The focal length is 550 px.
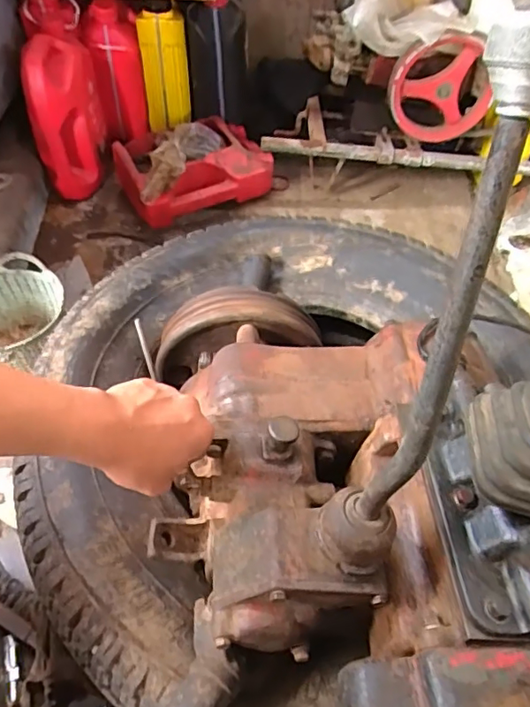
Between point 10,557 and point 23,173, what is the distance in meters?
0.68

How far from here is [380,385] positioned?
0.57m

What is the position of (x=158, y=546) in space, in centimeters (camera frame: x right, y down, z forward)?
(-10.5, 19.1, 54.4)

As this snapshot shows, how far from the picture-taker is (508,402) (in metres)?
0.41

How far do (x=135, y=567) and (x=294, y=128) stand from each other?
86.8 centimetres

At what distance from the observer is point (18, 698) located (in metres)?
0.62

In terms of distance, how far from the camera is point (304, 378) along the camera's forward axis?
58.3 cm

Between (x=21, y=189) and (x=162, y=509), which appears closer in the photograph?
(x=162, y=509)

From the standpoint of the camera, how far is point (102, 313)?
2.442 ft

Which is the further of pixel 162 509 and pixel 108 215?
pixel 108 215

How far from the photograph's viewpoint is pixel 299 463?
51.5 cm

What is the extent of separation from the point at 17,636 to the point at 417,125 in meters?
0.97

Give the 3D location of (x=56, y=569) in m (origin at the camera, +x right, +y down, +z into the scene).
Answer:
(-0.208, 0.216, 0.549)

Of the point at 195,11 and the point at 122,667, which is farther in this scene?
the point at 195,11

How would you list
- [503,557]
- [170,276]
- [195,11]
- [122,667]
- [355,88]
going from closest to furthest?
1. [503,557]
2. [122,667]
3. [170,276]
4. [195,11]
5. [355,88]

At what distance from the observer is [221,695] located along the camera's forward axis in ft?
1.50

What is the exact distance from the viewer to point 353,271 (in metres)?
0.78

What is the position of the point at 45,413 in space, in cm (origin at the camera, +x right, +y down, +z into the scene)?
(-14.8, 4.0, 37.0)

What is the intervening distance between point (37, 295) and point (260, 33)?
0.69m

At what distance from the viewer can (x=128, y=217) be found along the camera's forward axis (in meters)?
1.12

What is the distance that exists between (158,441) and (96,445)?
5.0cm

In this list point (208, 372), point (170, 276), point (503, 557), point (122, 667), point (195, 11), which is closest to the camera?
point (503, 557)

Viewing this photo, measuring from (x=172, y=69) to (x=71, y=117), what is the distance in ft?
0.75
